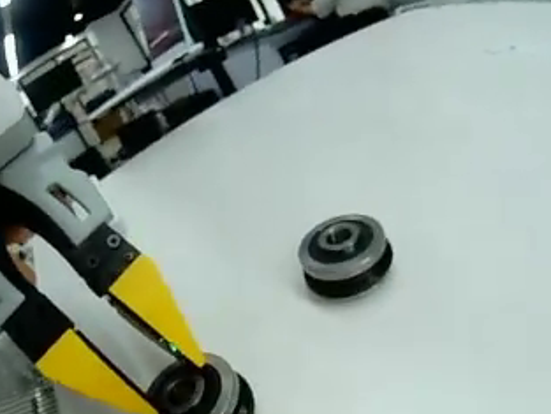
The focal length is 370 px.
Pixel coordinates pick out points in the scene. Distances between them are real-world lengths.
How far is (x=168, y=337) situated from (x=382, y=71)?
17.39 inches

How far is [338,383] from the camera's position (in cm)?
12.8

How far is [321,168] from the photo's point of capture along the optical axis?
284 millimetres

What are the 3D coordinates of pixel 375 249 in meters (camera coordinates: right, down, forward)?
(0.045, 0.018, 0.160)

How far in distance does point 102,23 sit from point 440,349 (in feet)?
15.743

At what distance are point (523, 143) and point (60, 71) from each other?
11.142 feet

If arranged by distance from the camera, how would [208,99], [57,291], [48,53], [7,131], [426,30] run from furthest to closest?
[48,53] > [208,99] > [426,30] > [57,291] > [7,131]

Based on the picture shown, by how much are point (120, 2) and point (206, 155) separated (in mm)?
4640

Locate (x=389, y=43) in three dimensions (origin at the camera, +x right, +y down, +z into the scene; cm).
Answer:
(21.4, -30.0, 61.2)

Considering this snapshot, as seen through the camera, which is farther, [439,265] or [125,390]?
[439,265]

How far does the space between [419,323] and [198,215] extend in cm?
20.5

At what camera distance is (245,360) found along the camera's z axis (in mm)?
154

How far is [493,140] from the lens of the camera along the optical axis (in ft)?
0.747

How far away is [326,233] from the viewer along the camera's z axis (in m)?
0.177

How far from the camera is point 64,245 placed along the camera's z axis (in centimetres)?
13.3

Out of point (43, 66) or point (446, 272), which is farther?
point (43, 66)

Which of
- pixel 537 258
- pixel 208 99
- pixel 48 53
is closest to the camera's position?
pixel 537 258

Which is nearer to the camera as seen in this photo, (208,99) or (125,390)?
(125,390)

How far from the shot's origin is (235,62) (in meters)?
1.959

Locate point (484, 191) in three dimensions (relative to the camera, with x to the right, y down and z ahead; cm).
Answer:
(12.0, -1.2, 18.8)

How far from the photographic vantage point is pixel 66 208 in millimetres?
135

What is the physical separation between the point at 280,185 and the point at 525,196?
17.5cm

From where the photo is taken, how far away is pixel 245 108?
0.545 meters
